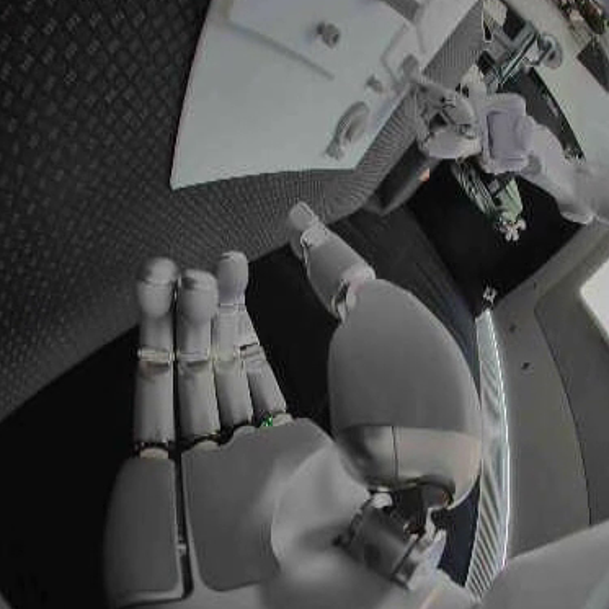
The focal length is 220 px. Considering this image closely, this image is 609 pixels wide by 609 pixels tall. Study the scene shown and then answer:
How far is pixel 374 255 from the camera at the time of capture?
73.51 inches

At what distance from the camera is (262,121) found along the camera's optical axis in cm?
17.0

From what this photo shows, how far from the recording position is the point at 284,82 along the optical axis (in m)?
0.150

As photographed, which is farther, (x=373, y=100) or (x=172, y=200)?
(x=373, y=100)

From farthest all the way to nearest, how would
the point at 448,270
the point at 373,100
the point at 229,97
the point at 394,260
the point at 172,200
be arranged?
the point at 448,270
the point at 394,260
the point at 373,100
the point at 172,200
the point at 229,97

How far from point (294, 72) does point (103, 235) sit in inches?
7.64

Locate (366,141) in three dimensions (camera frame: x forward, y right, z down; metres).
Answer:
(0.363, 0.121, -0.247)

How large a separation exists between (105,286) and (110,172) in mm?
104

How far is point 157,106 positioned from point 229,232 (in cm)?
18.4

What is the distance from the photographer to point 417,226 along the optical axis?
225.1 centimetres

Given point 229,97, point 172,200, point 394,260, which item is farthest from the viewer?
point 394,260

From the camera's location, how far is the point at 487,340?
2.283 metres

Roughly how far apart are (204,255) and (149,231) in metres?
0.107

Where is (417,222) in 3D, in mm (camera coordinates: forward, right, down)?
(2260, 1294, -735)

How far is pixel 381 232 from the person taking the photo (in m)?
1.971

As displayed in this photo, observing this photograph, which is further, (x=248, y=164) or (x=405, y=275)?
(x=405, y=275)

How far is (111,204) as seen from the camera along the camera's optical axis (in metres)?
0.118

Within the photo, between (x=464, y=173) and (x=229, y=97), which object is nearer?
(x=229, y=97)

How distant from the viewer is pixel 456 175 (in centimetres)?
161.4

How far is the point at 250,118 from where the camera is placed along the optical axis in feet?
0.521

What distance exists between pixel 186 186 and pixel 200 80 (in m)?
0.084

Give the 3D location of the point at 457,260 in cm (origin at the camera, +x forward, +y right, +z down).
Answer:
(234.4, 192.0, -42.3)

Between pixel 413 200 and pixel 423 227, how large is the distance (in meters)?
0.312
